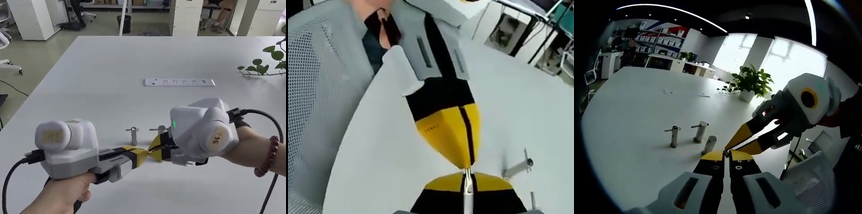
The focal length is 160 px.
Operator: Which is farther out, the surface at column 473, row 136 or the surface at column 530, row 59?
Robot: the surface at column 530, row 59
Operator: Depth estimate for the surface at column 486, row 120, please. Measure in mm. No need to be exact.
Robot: roughly 289 millimeters
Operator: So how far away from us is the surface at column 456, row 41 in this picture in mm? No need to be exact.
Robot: roughly 144 millimeters
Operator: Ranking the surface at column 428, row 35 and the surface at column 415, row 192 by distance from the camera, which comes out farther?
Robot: the surface at column 415, row 192
